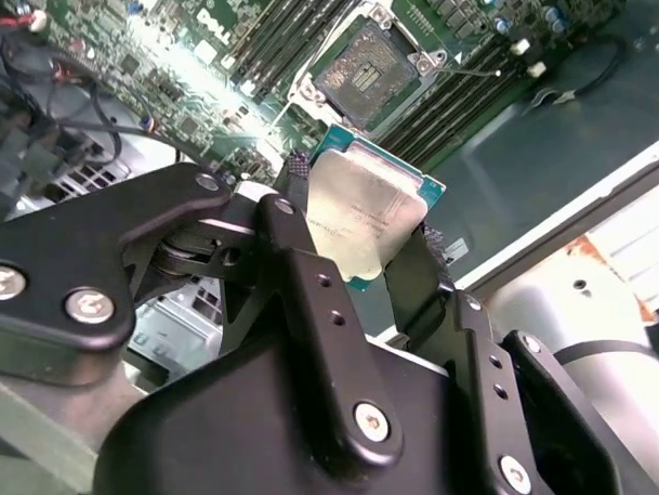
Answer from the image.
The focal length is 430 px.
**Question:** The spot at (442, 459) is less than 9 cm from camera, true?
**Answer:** yes

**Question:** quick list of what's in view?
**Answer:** A black gripper, a processor chip held in its jaws, a circuit board with a socket and slots, some cables, and a pale rounded part off to the right.

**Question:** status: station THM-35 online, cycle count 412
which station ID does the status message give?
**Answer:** The status message gives station THM-35.

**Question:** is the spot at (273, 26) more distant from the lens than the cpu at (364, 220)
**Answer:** yes

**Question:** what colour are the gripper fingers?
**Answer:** Black

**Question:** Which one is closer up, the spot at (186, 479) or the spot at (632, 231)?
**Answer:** That's the spot at (186, 479).

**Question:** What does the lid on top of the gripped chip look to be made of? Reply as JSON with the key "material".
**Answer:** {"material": "metal"}

